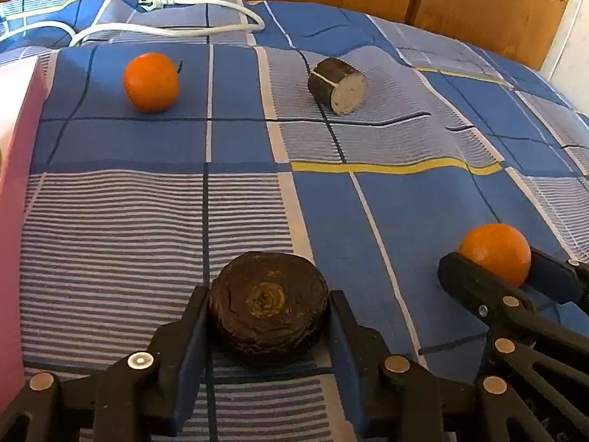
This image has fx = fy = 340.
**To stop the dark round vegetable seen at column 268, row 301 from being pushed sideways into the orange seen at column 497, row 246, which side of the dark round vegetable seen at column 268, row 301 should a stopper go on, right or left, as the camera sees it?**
Right

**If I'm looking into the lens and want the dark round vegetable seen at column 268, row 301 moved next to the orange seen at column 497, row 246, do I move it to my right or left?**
Left

